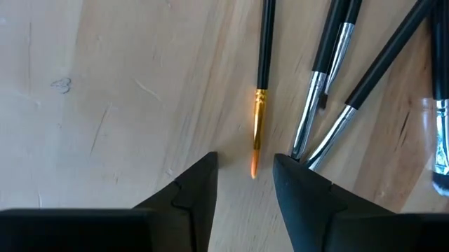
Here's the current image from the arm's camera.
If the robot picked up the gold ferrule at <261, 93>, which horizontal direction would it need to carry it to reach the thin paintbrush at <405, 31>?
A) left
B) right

B

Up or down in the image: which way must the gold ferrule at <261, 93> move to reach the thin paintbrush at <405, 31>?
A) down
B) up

B

